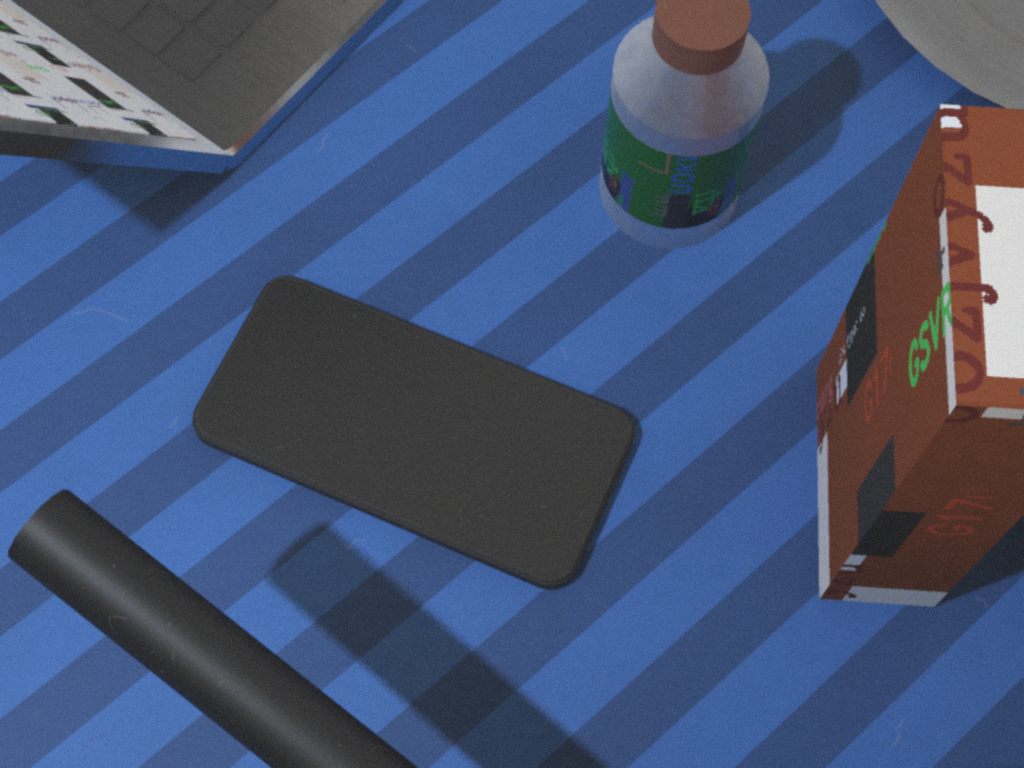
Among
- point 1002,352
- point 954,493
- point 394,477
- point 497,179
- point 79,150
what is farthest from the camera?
point 497,179

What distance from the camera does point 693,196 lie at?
1.758 ft

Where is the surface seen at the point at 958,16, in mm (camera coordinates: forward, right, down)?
(601, 175, -144)

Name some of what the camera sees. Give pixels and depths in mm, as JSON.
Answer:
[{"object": "bottle", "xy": [682, 121], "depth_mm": 499}]

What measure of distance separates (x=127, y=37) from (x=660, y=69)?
0.728ft

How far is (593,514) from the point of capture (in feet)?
1.704

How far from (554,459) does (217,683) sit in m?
0.185

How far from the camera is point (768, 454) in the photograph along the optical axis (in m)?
0.537

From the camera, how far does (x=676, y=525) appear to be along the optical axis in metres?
0.527

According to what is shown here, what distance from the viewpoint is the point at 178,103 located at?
58.0 cm

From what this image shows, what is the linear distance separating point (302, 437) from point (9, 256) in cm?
13.6

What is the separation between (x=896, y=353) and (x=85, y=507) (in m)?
0.221

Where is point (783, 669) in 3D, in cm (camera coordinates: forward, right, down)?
(50.7, 9.0, 9.4)

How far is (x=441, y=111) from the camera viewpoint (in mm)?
593

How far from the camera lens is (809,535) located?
0.526 m

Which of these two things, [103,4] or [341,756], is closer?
[341,756]

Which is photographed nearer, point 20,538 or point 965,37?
point 20,538

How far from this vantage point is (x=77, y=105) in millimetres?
515
